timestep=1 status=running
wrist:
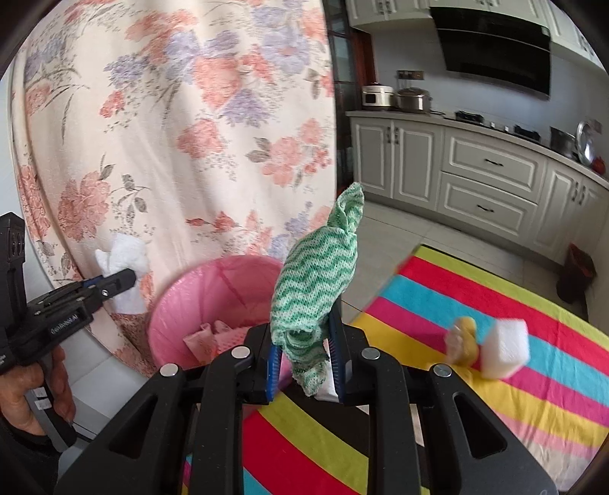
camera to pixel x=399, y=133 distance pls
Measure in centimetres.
144.7 centimeters
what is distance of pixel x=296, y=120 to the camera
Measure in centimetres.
45.9 centimeters
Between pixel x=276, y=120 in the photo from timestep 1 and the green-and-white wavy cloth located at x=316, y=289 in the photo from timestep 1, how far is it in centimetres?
43.5 centimeters
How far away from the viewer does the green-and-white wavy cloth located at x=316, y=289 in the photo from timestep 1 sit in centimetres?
10.2 centimeters
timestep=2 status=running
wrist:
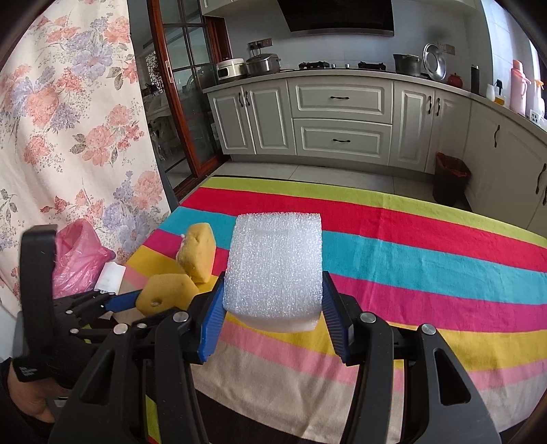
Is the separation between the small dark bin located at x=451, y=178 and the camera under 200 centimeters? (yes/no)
yes
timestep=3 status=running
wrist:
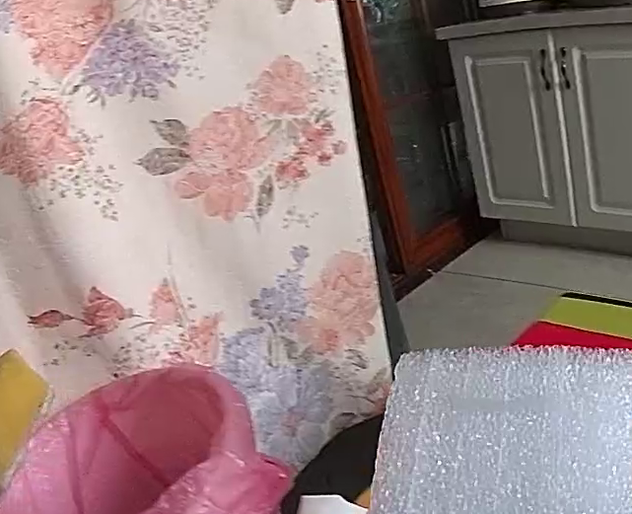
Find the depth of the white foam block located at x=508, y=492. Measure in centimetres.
9.6 centimeters
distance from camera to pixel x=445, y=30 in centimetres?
188.7 centimeters
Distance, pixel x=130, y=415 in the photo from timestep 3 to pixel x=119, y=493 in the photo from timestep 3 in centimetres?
7.6 centimeters
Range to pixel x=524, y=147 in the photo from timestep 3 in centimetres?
186.7 centimeters
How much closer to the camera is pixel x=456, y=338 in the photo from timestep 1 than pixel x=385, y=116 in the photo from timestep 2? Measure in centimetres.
91.2 centimeters
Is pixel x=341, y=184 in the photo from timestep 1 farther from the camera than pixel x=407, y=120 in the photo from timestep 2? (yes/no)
yes
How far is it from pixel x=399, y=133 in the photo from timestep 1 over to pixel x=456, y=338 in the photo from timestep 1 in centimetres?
161.5 centimeters
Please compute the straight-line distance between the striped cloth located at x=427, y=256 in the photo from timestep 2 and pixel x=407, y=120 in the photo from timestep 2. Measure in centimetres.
135.3 centimeters
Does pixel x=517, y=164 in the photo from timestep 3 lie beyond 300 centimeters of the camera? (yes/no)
no
